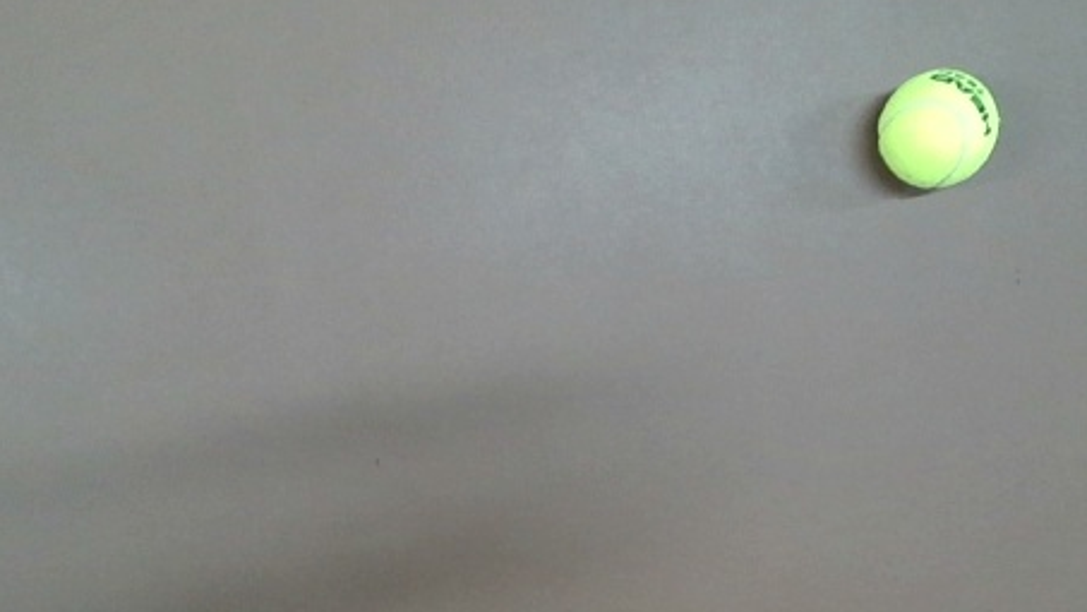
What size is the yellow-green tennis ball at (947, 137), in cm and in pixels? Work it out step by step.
Real size: about 6.5 cm
Edge pixels: (898, 88), (977, 167)
Size in pixels = sqrt((977 - 898)^2 + (167 - 88)^2) = 112 px
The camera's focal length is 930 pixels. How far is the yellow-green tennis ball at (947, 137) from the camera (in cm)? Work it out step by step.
Distance from the camera = focal length * real size / size in pixels = 930 * 6.5 / 112 = 54.0 cm
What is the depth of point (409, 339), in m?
0.593
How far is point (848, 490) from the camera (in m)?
0.622
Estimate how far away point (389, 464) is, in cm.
61.0
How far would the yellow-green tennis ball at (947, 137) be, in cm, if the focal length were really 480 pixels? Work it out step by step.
Distance from the camera = focal length * real size / size in pixels = 480 * 6.5 / 112 = 27.9 cm
